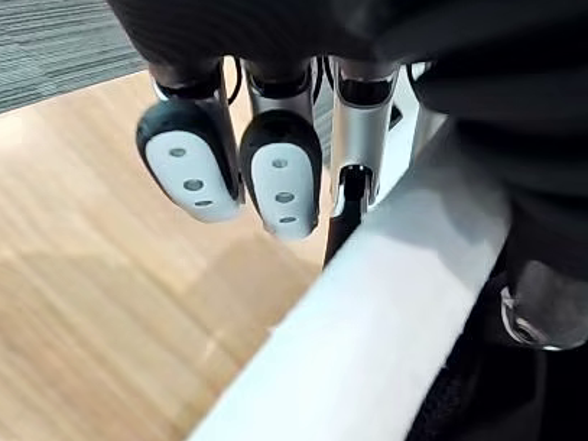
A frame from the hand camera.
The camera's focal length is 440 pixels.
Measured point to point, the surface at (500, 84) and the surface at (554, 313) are 1.9 inches apart.
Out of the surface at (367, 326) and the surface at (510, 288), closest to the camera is the surface at (367, 326).
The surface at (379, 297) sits 2.6 inches from the camera.
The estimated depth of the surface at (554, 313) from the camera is 3.2 inches.
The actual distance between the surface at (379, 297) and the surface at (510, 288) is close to 1.4 inches.
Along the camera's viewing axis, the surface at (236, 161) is 4.9 inches out.
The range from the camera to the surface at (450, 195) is 3.0 inches.
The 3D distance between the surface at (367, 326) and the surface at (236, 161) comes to 2.8 inches.
